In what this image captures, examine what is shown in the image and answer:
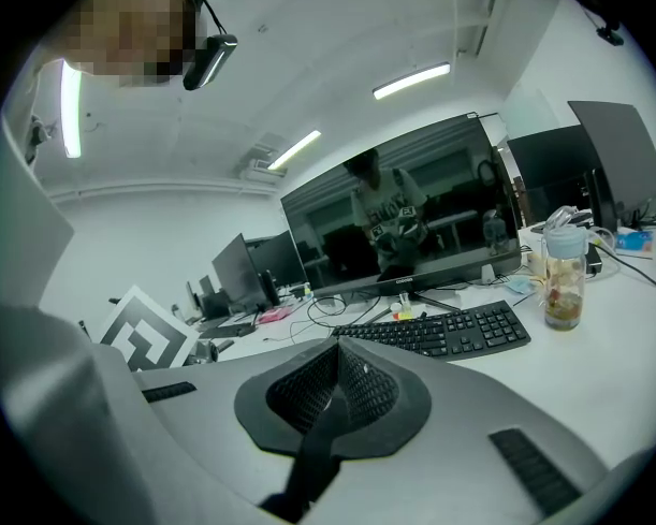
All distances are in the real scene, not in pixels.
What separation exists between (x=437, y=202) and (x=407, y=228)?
93 millimetres

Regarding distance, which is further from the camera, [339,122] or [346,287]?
[339,122]

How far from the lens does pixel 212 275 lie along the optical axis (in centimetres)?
254.5

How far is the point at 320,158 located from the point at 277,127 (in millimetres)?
1048

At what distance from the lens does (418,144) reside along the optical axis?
0.965 ft

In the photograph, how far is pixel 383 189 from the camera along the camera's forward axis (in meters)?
0.361

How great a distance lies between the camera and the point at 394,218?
36.9 cm

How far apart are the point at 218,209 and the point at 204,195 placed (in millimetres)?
397

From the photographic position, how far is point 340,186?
408mm

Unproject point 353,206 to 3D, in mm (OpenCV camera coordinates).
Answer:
(67, -147, 408)

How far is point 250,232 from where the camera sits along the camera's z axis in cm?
334.9

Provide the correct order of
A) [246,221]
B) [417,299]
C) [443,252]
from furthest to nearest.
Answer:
[246,221] → [417,299] → [443,252]

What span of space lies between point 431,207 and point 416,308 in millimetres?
271

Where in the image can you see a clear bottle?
[564, 277]

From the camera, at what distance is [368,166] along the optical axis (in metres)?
0.362

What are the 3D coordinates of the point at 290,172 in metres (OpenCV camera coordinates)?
(-0.881, -2.071, 3.409)

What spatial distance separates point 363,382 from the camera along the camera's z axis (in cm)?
7.0

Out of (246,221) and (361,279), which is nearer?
(361,279)
